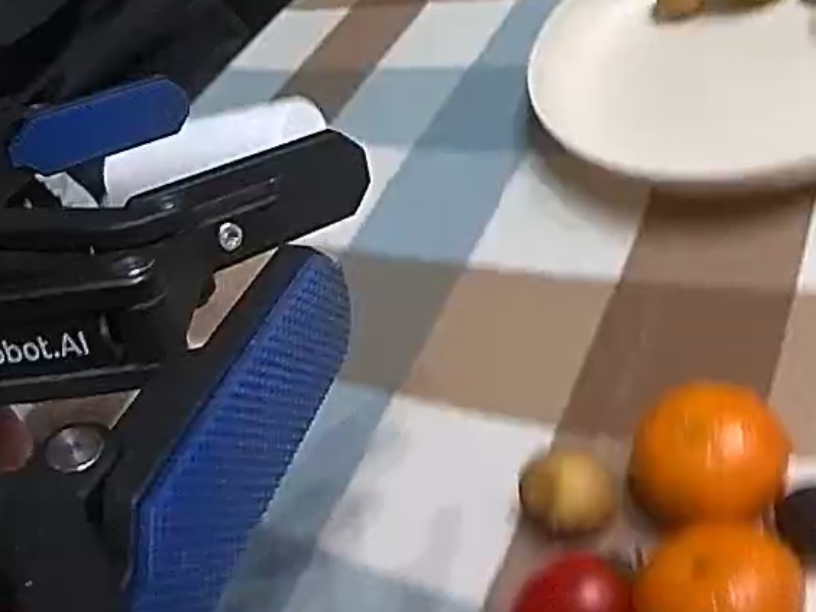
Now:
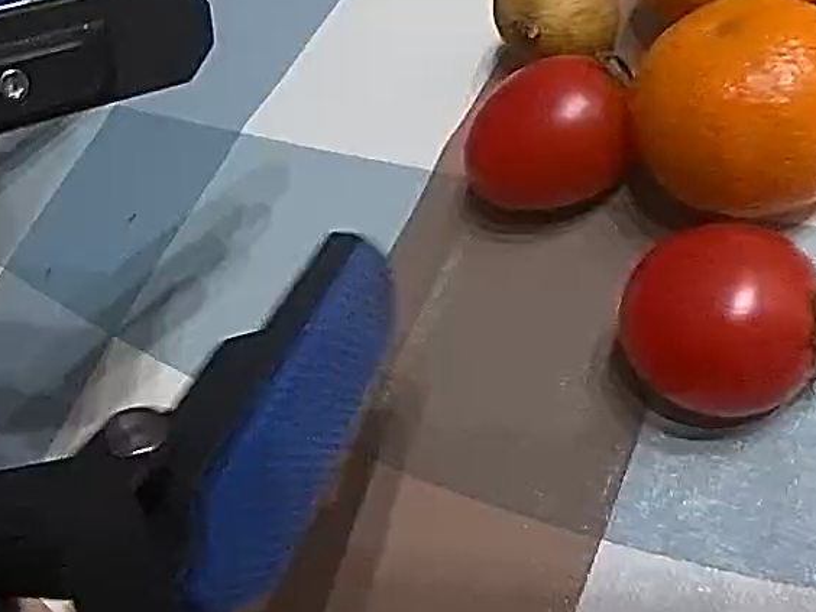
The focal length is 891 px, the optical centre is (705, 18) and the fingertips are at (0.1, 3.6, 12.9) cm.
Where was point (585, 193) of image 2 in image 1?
out of view
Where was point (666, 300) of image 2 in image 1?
out of view
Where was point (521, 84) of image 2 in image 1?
[547, 572]
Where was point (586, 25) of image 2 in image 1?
[593, 517]
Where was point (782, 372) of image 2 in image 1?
out of view
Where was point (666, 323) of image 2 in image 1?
out of view
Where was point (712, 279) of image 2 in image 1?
out of view
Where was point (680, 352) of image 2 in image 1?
out of view
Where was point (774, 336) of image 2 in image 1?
out of view
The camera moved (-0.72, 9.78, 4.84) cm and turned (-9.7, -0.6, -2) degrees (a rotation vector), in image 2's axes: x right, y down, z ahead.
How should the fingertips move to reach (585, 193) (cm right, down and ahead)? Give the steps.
Same point in image 1: out of view, so can't triangulate
Depth ~ 17.0 cm
Right of the camera = (x - centre x) * depth / focal length = (585 - 705) * 17.0 / 891 = -2.3 cm
Down from the camera = (y - centre y) * depth / focal length = (193 - 18) * 17.0 / 891 = 3.3 cm
Offset = (right, down, depth) - fingertips = (-2.3, 3.3, 17.0) - (0.1, 3.6, 12.9) = (-2.4, -0.3, 4.1) cm
If I closed now, would that point be between the fingertips? no
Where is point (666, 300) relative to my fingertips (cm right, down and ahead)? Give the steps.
Same point in image 1: out of view, so can't triangulate
Depth ~ 12.9 cm
Right of the camera = (x - centre x) * depth / focal length = (666 - 705) * 12.9 / 891 = -0.6 cm
Down from the camera = (y - centre y) * depth / focal length = (300 - 18) * 12.9 / 891 = 4.1 cm
Offset = (right, down, depth) - fingertips = (-0.6, 4.1, 12.9) - (0.1, 3.6, 12.9) = (-0.7, 0.5, 0.0) cm
If I closed now, would that point be between the fingertips? yes
